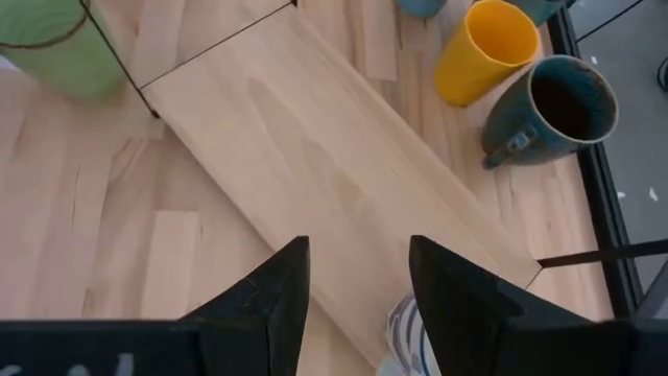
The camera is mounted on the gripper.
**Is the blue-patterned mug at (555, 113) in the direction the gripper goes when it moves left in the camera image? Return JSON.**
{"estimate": "no"}

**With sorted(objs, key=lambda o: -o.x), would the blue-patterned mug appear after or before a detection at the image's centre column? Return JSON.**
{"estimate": "before"}

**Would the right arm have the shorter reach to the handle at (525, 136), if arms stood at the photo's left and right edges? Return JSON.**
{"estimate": "yes"}

